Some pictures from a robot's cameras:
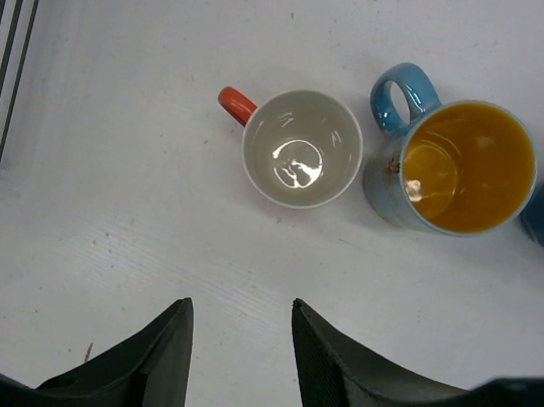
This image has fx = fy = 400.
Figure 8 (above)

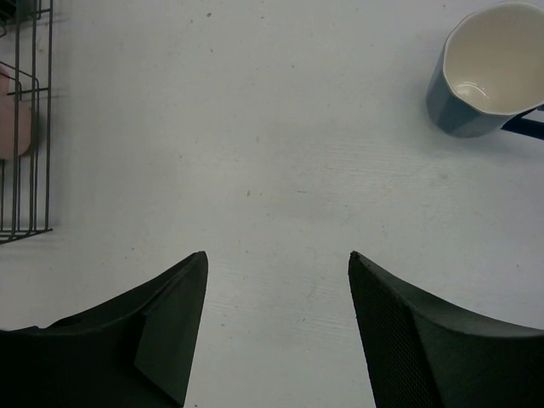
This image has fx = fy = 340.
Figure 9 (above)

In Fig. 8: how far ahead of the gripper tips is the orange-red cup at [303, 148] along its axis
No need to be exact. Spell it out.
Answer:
Twenty-two centimetres.
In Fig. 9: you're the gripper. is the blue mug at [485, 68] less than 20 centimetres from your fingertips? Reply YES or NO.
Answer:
NO.
